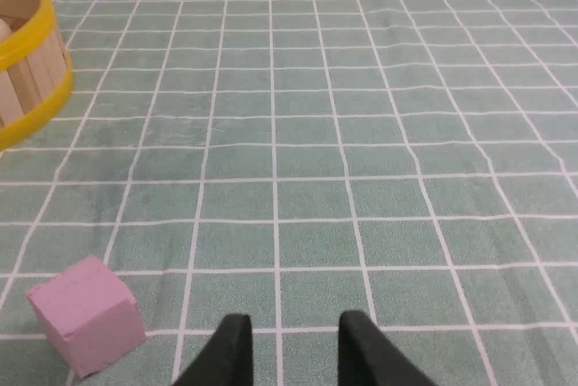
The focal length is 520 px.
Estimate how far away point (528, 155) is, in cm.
36.8
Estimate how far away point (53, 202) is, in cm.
33.7
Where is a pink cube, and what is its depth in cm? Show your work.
Pixel: (84, 302)
Edge pixels: (64, 271), (115, 361)
Span in pixels = √((115 - 64)² + (361 - 271)²) = 103 px
True span ≈ 4.9 cm
Depth = focal length · true span / span in pixels = 520 · 4.9 / 103 = 24.7 cm
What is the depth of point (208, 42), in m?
0.514
